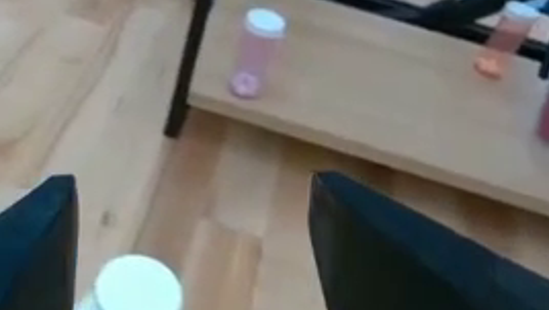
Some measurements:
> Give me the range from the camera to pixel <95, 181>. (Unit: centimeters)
44.3 centimeters
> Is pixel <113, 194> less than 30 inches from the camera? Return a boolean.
true
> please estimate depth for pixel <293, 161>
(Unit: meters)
0.521 meters
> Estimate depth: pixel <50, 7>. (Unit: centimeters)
57.7 centimeters
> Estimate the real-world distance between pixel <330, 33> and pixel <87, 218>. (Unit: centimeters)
27.6 centimeters
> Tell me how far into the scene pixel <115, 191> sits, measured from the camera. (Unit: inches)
17.4 inches
